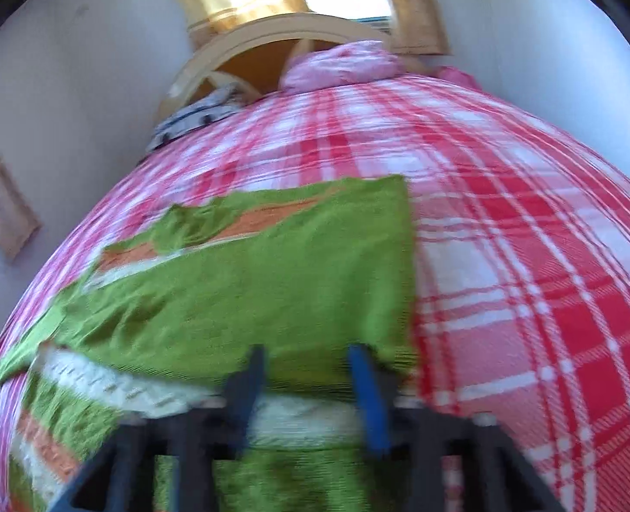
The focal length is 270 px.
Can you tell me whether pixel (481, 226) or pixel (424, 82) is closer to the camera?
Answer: Pixel (481, 226).
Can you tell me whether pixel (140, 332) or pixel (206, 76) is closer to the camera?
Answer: Pixel (140, 332).
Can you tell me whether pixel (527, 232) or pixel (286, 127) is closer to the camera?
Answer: Pixel (527, 232).
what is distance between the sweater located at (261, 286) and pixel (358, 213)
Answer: 8.0 cm.
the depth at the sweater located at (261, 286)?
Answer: 15.9 cm.
